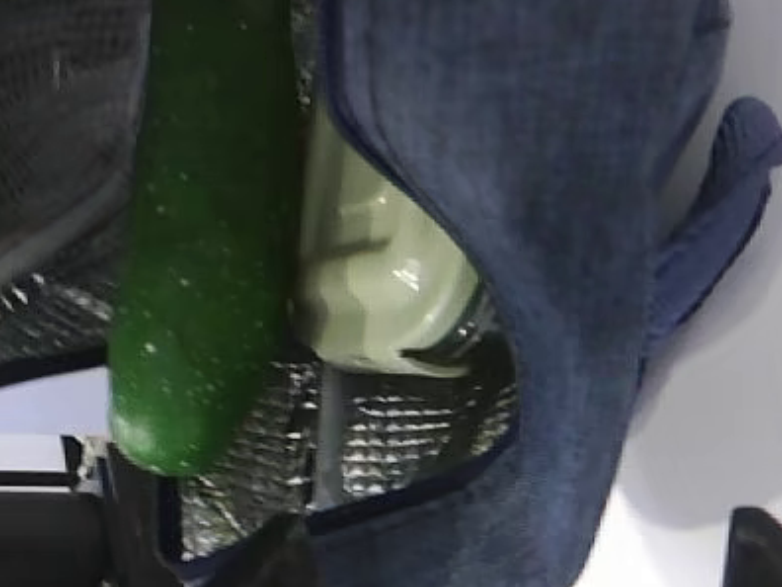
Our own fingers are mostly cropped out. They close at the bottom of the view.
forward distance from the fingertips along the tool axis to the cucumber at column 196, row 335 (mm) ... 125
the cucumber side relative to gripper (left/right) ... left
